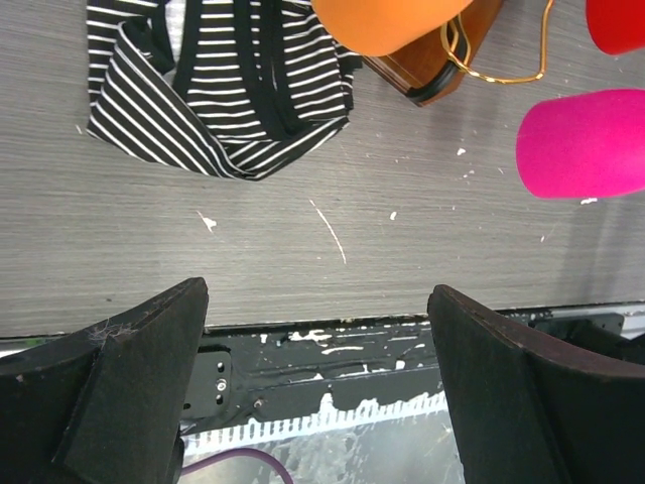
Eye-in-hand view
1. Which is farther away in this picture, point (x=45, y=301) or point (x=521, y=341)?
point (x=45, y=301)
2. the depth at point (x=190, y=444) (mm)?
392
3. How much distance separates the camera from point (x=174, y=86) (mm)?
295
4. Please verify whether the lens is less than 60 mm from point (x=454, y=410). Write 1 for yes and 0 for no.
0
5. At what distance from the camera does point (x=303, y=157) appear (mm)?
370
6. What's the camera's distance to point (x=224, y=345) (mm)?
383
7. How long would a straight line from point (x=521, y=341) to point (x=174, y=86) be (mm)?
294
8. Report the point-to-point distance between point (x=224, y=345) and point (x=454, y=410). I need it in mm.
298
